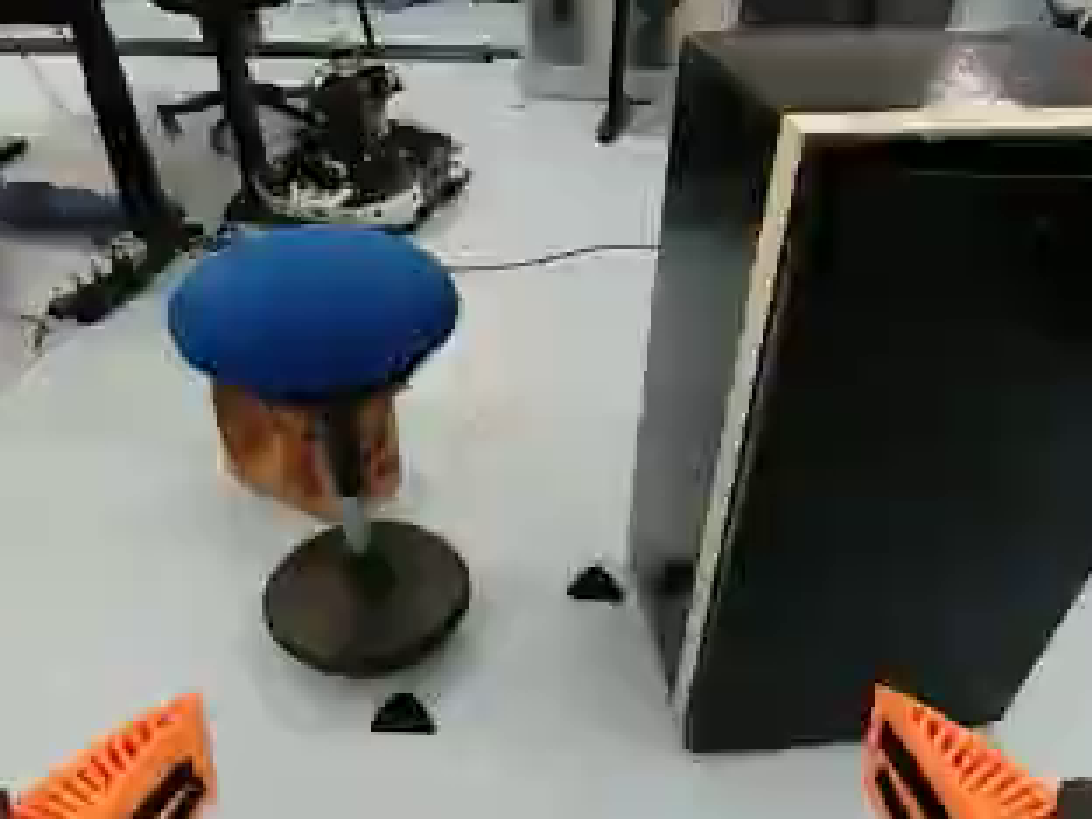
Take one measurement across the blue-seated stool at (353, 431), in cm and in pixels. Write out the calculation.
Physical span ≈ 58.8 cm
Endpoints: (289, 233), (426, 656)
Span in pixels = √((426 - 289)² + (656 - 233)²) = 445 px
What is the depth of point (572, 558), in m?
1.435
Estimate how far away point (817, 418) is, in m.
0.791
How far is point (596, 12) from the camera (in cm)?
324.6
